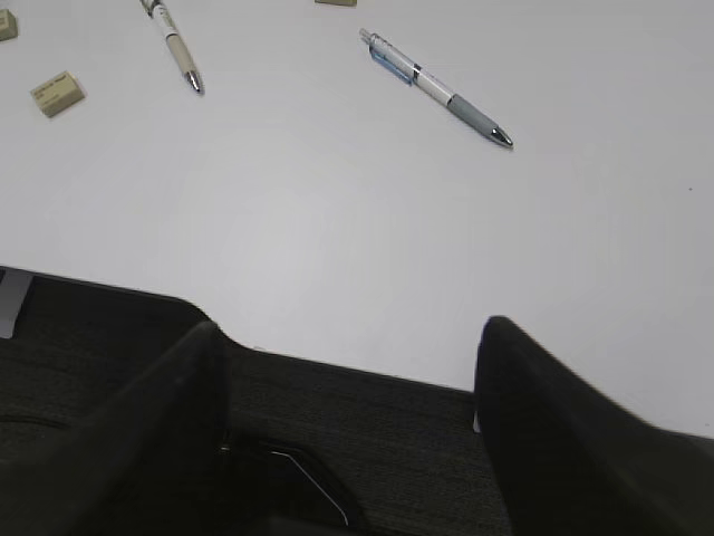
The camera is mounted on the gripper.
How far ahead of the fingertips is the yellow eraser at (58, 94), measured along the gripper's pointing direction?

13.1 inches.

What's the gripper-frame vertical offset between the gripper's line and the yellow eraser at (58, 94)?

Up: 0.2 inches.

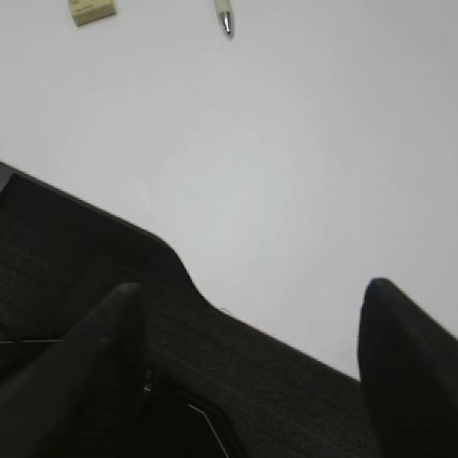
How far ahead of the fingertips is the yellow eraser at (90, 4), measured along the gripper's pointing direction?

12.7 inches.

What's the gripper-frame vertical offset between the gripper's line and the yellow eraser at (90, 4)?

Up: 1.9 inches.

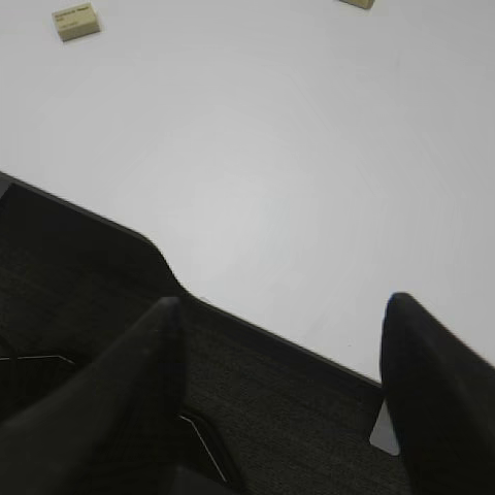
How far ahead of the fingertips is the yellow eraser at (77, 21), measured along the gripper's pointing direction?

13.3 inches.

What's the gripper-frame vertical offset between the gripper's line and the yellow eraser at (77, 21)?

Up: 2.2 inches.

